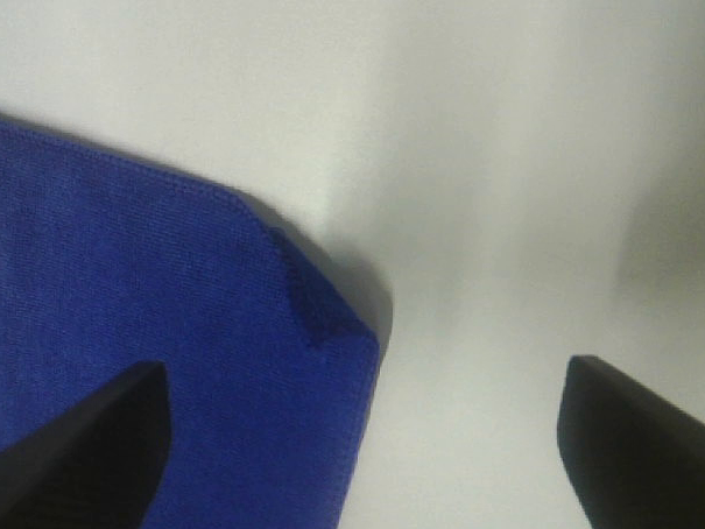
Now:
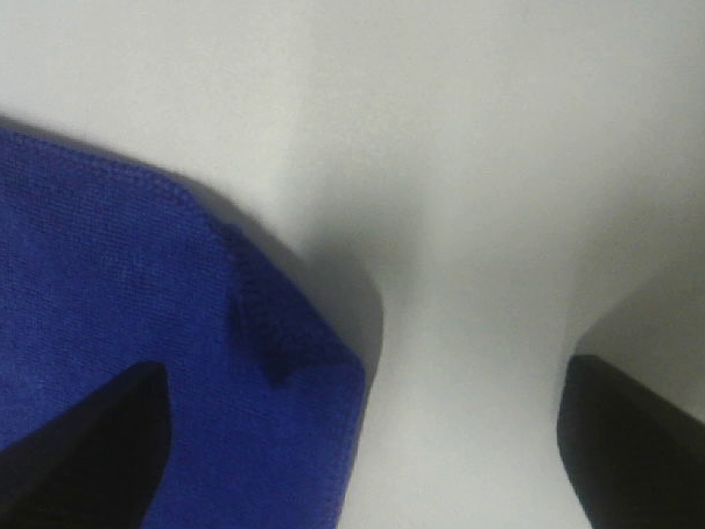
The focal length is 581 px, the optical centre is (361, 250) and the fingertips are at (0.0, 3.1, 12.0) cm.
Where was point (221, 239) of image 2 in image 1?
[270, 237]
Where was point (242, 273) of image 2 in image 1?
[287, 263]
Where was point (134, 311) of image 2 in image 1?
[190, 299]
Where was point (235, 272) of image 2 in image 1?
[281, 263]
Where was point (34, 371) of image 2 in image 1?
[97, 352]
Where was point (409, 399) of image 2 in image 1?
[415, 369]
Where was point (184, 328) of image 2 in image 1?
[231, 313]
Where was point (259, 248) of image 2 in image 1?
[298, 246]
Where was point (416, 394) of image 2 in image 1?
[421, 366]
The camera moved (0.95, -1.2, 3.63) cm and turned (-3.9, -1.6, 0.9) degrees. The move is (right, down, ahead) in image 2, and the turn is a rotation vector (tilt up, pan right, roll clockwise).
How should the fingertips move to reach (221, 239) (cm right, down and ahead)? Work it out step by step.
In image 1: (270, 237)
Lens distortion: small
With the camera's turn undone = (270, 237) rotated by (3.9, 1.6, -0.9) degrees = (286, 199)
Shift in x = 286 - 221 = 65 px
Pixels from centre = 286 - 361 = -75 px
Depth = (focal length · move right - pixels from centre · move ahead) / shift = (581 · 0.95 - (-75) · 3.63) / 65 = (551.95 - (-272.25)) / 65 = 824.2 / 65 = 12.7 cm
Right of the camera = (x - centre x) · depth / focal length = (221 - 361) · 12.7 / 581 = -3.1 cm
Down from the camera = (y - centre y) · depth / focal length = (239 - 250) · 12.7 / 581 = -0.2 cm
From the fingertips = (right, down, depth) - fingertips = (-3.1, -0.2, 12.7) - (0.0, 3.1, 12.0) = (-3.1, -3.3, 0.7) cm
Between the fingers? no
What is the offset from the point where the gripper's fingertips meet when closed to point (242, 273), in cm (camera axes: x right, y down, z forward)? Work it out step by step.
In image 1: (287, 263)
Lens distortion: small
With the camera's turn undone = (287, 263) rotated by (3.9, 1.6, -0.9) degrees = (303, 224)
Shift in x = 303 - 242 = 61 px
Pixels from centre = 303 - 361 = -58 px
Depth = (focal length · move right - pixels from centre · move ahead) / shift = (581 · 0.95 - (-58) · 3.63) / 61 = (551.95 - (-210.54)) / 61 = 762.49 / 61 = 12.5 cm
Right of the camera = (x - centre x) · depth / focal length = (242 - 361) · 12.5 / 581 = -2.6 cm
Down from the camera = (y - centre y) · depth / focal length = (273 - 250) · 12.5 / 581 = 0.5 cm
From the fingertips = (right, down, depth) - fingertips = (-2.6, 0.5, 12.5) - (0.0, 3.1, 12.0) = (-2.6, -2.6, 0.5) cm
Between the fingers? no
